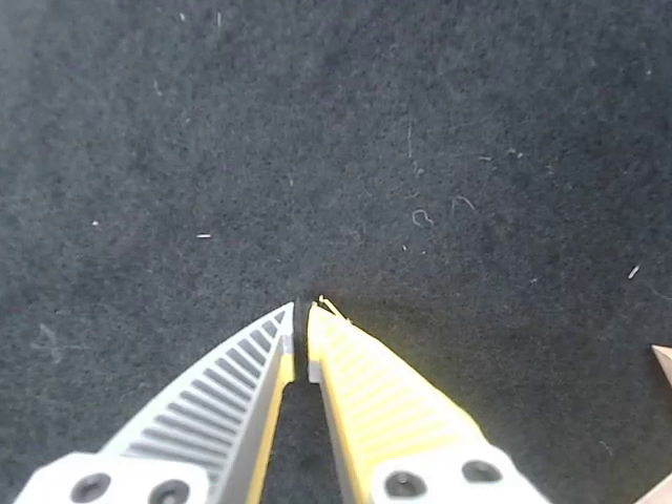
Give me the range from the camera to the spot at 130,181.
123 millimetres
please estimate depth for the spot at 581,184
125 millimetres
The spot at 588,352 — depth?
134 millimetres
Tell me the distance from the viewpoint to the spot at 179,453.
82 millimetres
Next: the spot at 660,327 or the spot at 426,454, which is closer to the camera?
the spot at 426,454
